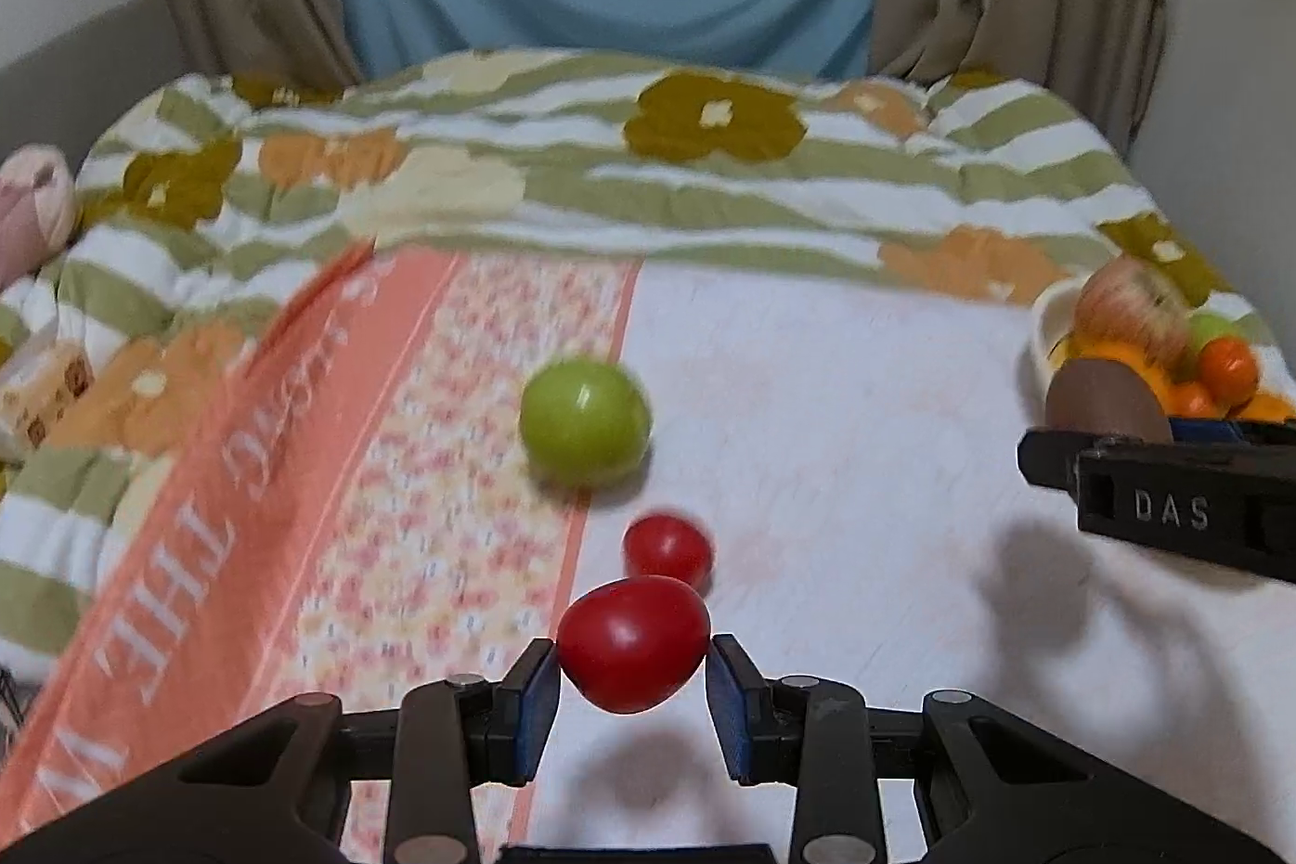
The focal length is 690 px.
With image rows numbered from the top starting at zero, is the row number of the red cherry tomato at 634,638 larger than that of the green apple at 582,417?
yes
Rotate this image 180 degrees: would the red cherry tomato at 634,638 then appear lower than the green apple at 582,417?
no
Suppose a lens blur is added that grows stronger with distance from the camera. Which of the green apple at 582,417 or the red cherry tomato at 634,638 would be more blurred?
the green apple
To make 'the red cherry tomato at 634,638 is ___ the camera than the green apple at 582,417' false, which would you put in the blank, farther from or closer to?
farther from
